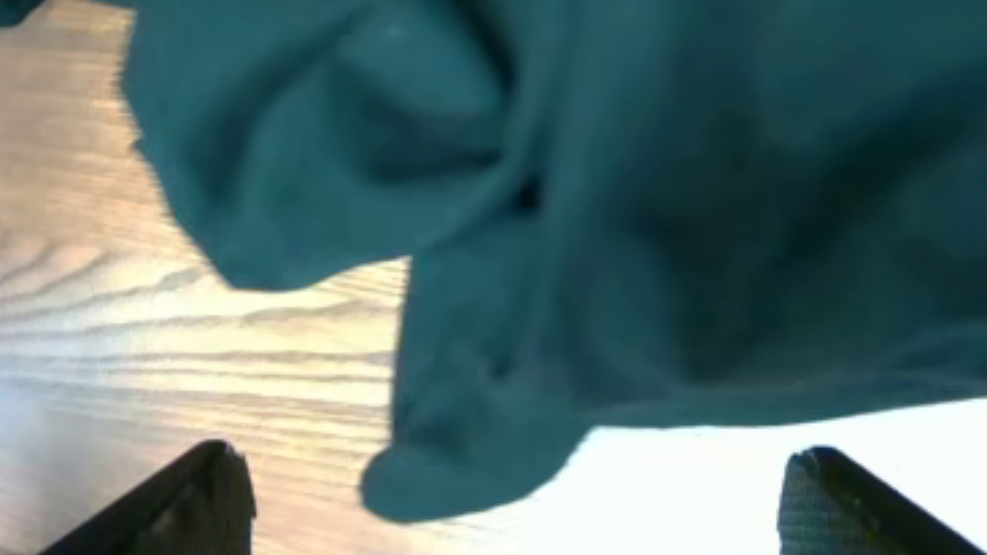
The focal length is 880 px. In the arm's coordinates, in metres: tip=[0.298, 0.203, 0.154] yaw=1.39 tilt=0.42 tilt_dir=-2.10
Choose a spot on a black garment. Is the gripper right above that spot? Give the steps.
Black garment: at (686, 1)
Going straight down, the gripper lands at: (711, 197)
Error right in the picture ≈ -0.007 m
Error up in the picture ≈ 0.043 m
Picture right, in the arm's axes = (cos(yaw), sin(yaw)) = (cos(1.39), sin(1.39)) = (0.180, 0.984)
Picture up, in the arm's axes = (-sin(yaw), cos(yaw)) = (-0.984, 0.180)
Move = error right * picture right + error up * picture up = -0.007 * (0.180, 0.984) + 0.043 * (-0.984, 0.180) = (-0.044, 0.001) m
New position = tip + move = (0.298, 0.203) + (-0.044, 0.001) = (0.254, 0.204) m
Distance to move = sqrt((-0.044)^2 + 0.001^2) = 0.044 m
Lined up (within 0.02 m)? 0.044 >= 0.02, so no
